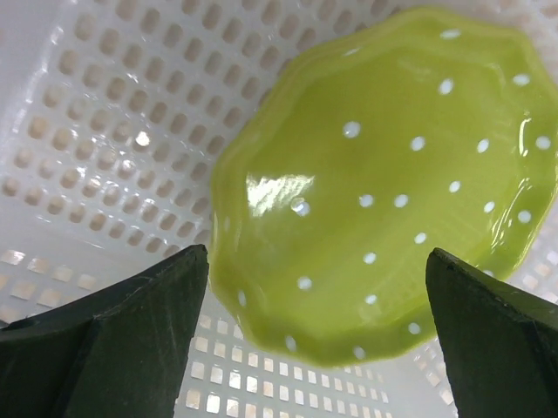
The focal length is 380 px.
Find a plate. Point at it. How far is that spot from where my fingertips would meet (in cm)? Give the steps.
Where the fingertips would meet: at (313, 258), depth ≈ 14.9 cm
Plate: at (392, 160), depth ≈ 18.5 cm
Forward = object depth - fingertip depth = 18.5 - 14.9 = 3.6 cm
Right of the fingertips ≈ 3.9 cm
Down from the fingertips ≈ -4.3 cm
Total distance = √(forward² + right² + down²) = √(3.6² + 3.9² + (-4.3)²) = 6.8 cm
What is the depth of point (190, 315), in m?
0.131
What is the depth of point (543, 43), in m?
0.173
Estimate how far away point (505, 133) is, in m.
0.195
